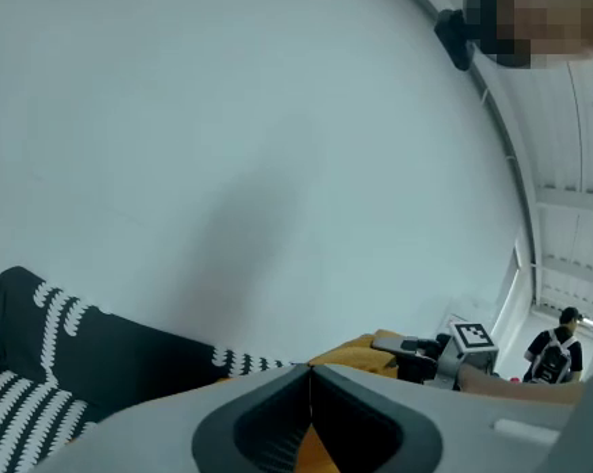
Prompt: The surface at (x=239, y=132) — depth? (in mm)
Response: The camera is 609 mm from the surface at (x=239, y=132).

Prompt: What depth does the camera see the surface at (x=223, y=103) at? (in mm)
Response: Close to 580 mm.

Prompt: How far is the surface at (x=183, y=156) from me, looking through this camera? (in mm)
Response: Somewhere near 555 mm.

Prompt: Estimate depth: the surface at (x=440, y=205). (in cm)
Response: Somewhere near 101.0 cm.

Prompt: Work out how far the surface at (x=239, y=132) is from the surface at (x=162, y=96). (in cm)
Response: Somewhere around 26.3 cm.

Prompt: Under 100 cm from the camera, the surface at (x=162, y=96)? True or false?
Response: True.

